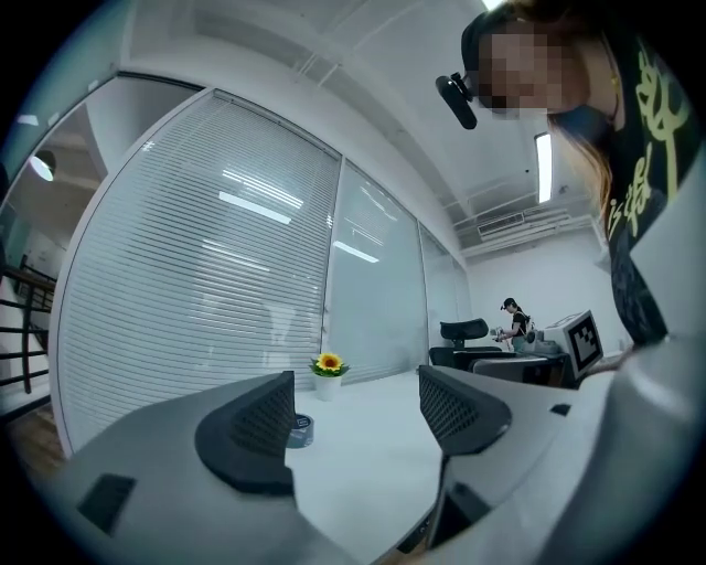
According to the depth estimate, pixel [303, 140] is 0.92 m from the camera.
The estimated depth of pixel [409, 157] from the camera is 2.11 m.
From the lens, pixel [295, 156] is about 0.85 m away.
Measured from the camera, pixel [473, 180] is 2.14 m away.
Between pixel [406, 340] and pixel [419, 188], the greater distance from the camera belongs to pixel [419, 188].
